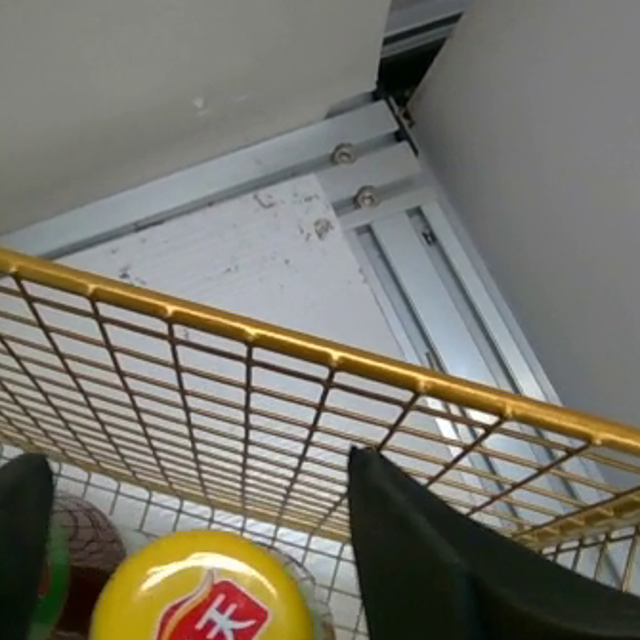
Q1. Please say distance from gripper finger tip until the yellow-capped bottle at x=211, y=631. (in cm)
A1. 4.7 cm

